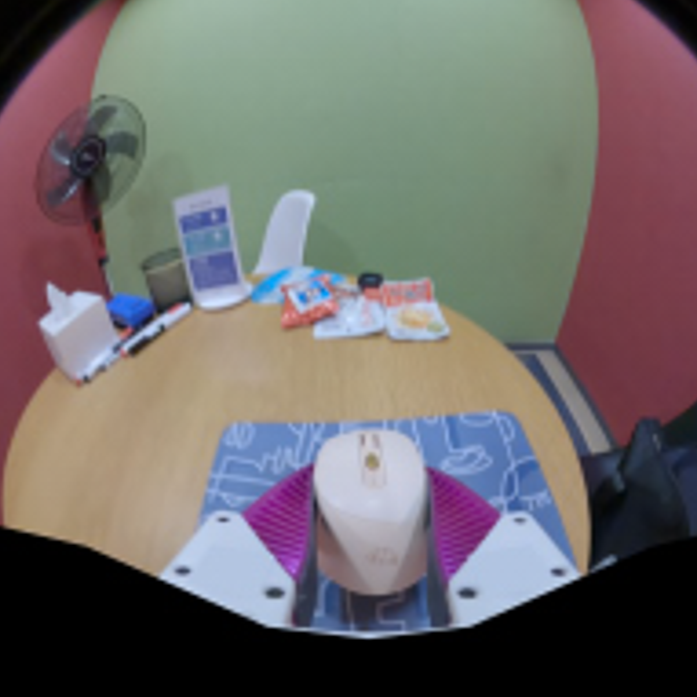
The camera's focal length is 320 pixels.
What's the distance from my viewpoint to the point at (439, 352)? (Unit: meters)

From the viewpoint of this photo, the point at (439, 352) is 0.398 meters away.

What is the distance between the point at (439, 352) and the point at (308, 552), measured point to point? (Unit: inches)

The distance of the point at (439, 352) from the point at (308, 552) is about 13.5 inches.

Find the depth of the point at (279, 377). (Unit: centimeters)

From the viewpoint of this photo, the point at (279, 377) is 37.0 centimeters away.

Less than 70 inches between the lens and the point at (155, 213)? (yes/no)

yes

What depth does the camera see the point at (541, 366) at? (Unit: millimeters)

The point at (541, 366) is at a depth of 1448 millimeters.

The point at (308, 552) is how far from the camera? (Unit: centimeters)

The point at (308, 552) has a depth from the camera of 8.6 centimeters.

